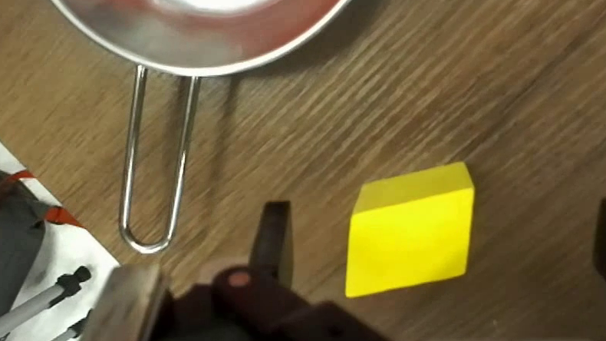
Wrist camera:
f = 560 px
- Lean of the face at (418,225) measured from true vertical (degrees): 82
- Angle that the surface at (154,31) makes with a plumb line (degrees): 40
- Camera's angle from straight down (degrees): 17
